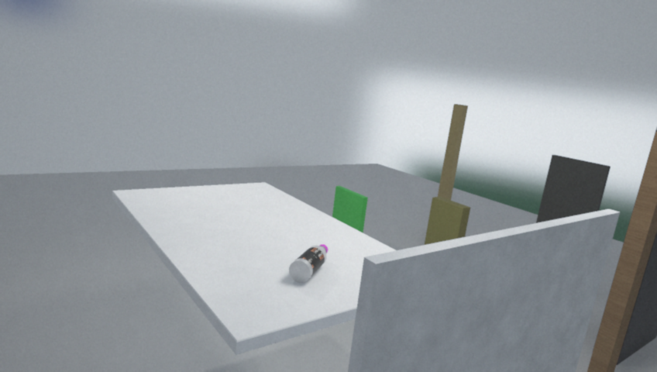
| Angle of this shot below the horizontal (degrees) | 14 |
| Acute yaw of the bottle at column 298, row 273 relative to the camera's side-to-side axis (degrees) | 71 |
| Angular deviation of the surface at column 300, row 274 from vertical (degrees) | 0 |
